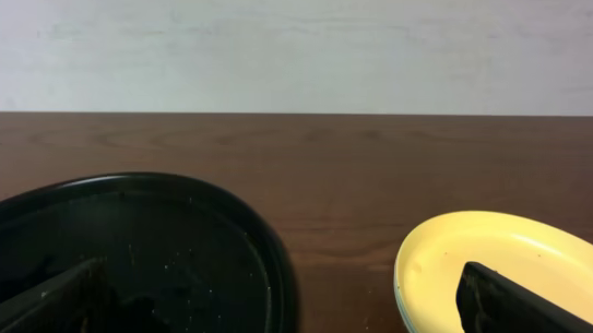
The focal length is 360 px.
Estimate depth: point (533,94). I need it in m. Roughly 0.604 m
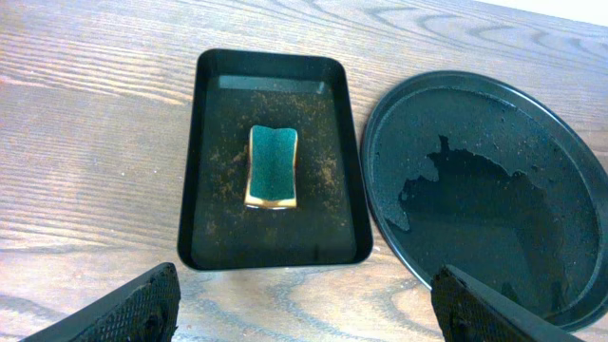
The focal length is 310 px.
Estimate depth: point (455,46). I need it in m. Roughly 0.523 m
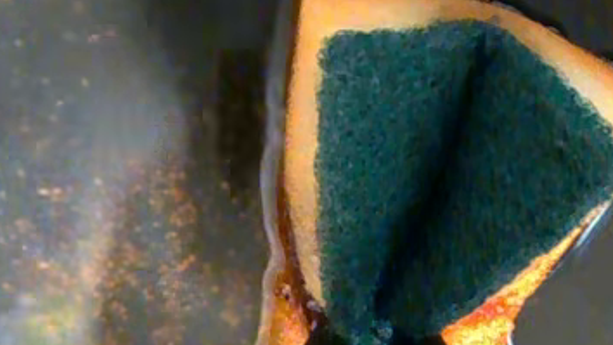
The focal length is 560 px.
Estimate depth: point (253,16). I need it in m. Roughly 0.088 m
